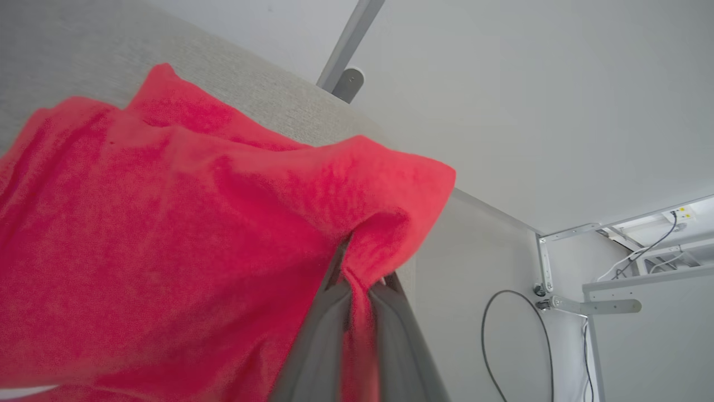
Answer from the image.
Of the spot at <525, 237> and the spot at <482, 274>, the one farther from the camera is the spot at <525, 237>.
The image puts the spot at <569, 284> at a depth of 104.2cm.
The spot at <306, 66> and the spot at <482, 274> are 79.3cm apart.
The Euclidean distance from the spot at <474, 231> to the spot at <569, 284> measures 49.0cm.
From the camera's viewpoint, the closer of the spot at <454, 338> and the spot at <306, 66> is the spot at <306, 66>.
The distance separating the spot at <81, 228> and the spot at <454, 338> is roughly 81.1cm.
